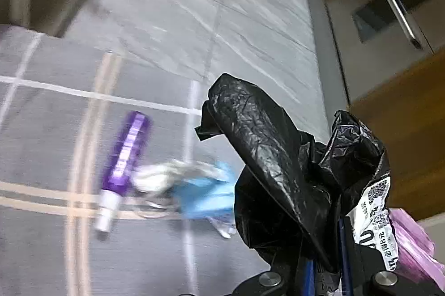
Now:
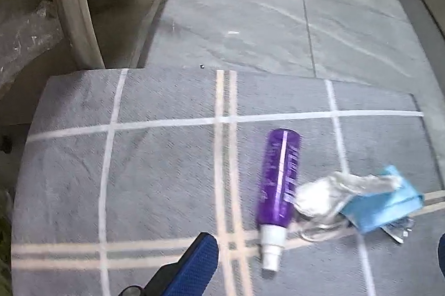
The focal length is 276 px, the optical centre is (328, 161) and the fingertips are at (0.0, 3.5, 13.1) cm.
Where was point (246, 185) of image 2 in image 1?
[101, 155]
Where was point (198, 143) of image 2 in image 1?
[74, 111]
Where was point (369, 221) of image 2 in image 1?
[191, 206]
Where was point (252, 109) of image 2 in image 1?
[124, 93]
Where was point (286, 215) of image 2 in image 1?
[122, 186]
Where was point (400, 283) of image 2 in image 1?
[220, 275]
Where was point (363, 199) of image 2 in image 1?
[191, 186]
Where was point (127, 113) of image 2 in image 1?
[30, 72]
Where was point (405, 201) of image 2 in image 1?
[227, 195]
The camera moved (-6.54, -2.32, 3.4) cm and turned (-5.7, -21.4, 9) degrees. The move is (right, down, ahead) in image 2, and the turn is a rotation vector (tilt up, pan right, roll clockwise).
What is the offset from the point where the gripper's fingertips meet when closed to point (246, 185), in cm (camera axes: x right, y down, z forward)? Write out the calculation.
In image 1: (101, 155)
Lens distortion: too large to triangulate
Depth: about 24.9 cm
Right of the camera: about -7.6 cm
Down from the camera: about 2.2 cm
Offset = (right, down, depth) - fingertips = (-7.6, 2.2, 24.9) - (0.0, 3.5, 13.1) = (-7.6, -1.3, 11.8) cm
Is that point where the fingertips would close? no
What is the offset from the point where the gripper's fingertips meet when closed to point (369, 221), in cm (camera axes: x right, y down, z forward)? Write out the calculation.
In image 1: (191, 206)
Lens distortion: too large to triangulate
Depth: about 24.2 cm
Right of the camera = (x - centre x) * depth / focal length = (369 - 328) * 24.2 / 276 = 3.6 cm
Down from the camera = (y - centre y) * depth / focal length = (221 - 161) * 24.2 / 276 = 5.3 cm
Offset = (right, down, depth) - fingertips = (3.6, 5.3, 24.2) - (0.0, 3.5, 13.1) = (3.6, 1.8, 11.1) cm
Is that point where the fingertips would close? no
